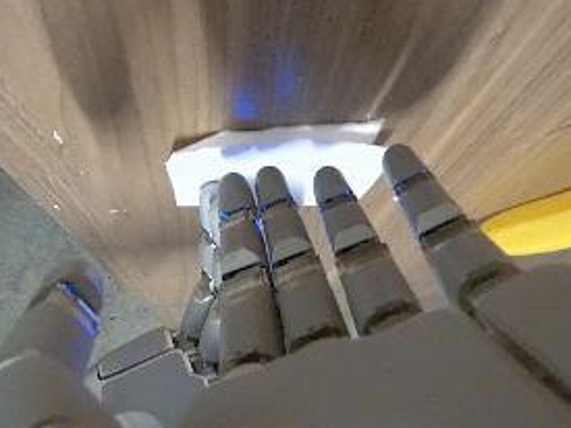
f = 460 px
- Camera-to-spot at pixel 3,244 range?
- 87.5 centimetres
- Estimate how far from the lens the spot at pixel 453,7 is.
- 16.3 centimetres
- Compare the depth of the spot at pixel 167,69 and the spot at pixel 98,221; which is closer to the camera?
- the spot at pixel 167,69
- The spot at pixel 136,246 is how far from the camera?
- 34.6 centimetres
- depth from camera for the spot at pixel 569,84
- 21.6 centimetres
